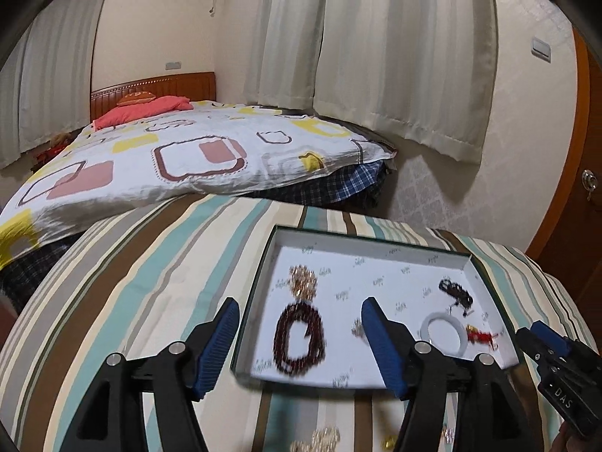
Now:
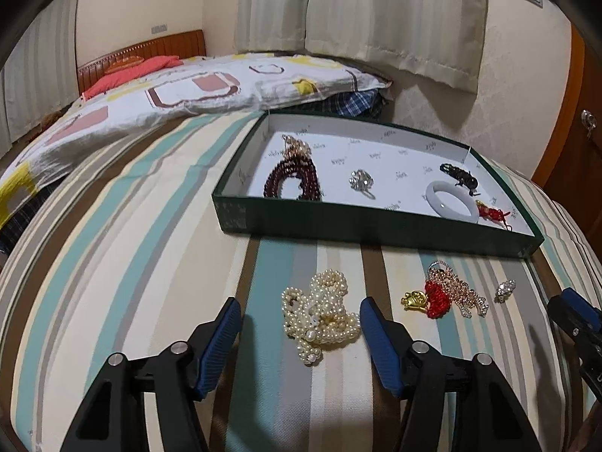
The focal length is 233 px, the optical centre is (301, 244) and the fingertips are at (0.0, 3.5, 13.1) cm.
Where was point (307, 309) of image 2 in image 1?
out of view
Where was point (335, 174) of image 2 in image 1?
[338, 315]
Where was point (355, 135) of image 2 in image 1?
[361, 252]
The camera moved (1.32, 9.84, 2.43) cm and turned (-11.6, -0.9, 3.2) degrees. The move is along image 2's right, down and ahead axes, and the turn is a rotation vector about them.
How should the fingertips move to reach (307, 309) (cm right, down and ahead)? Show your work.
Same point in image 1: out of view, so can't triangulate
Depth: about 12.0 cm
Right of the camera: about 0.3 cm
Down from the camera: about 3.5 cm
Offset = (right, down, depth) - fingertips = (0.3, 3.5, 12.0) - (0.0, 3.5, 13.1) = (0.3, 0.0, -1.1) cm
If I closed now, would that point be between the fingertips? yes
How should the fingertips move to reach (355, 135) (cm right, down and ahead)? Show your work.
Same point in image 1: (361, 252)
Lens distortion: too large to triangulate
Depth: about 30.4 cm
Right of the camera: about 7.8 cm
Down from the camera: about -15.7 cm
Offset = (right, down, depth) - fingertips = (7.8, -15.7, 30.4) - (0.0, 3.5, 13.1) = (7.8, -19.2, 17.3) cm
If I closed now, would that point be between the fingertips? no
